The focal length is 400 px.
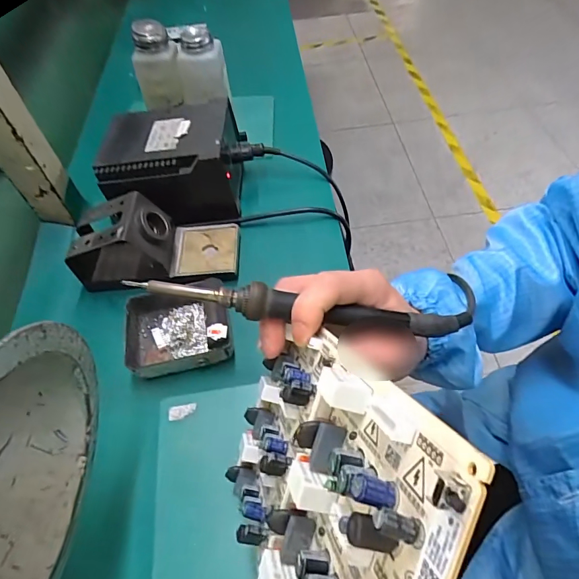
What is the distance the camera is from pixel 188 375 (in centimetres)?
36.2

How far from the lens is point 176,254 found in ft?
1.406

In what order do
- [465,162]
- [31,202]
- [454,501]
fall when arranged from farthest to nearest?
1. [465,162]
2. [31,202]
3. [454,501]

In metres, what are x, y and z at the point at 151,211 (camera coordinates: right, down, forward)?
(-0.138, -0.078, 0.402)

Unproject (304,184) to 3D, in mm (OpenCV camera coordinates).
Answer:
(19, -134, 513)

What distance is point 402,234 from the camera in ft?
4.628

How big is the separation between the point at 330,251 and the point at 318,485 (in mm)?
345

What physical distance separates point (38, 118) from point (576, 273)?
2.910ft

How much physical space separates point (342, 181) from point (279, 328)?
1.669 metres

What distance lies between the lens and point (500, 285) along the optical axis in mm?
317

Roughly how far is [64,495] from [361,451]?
212 mm

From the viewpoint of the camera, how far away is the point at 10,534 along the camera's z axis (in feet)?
0.771

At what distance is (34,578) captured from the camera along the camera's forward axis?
22.9 cm

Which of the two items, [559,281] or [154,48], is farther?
[154,48]

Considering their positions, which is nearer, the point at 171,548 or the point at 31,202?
the point at 171,548

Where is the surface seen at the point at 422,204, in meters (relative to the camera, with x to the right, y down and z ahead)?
(0.492, -0.314, 1.485)

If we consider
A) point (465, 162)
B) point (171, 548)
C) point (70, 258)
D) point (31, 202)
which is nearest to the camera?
point (171, 548)

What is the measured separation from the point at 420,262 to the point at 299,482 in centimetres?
128.5

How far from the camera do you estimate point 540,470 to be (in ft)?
0.914

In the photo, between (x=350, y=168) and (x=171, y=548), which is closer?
(x=171, y=548)

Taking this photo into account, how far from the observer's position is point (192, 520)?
0.309m

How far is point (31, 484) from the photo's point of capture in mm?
249

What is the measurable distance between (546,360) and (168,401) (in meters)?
0.365
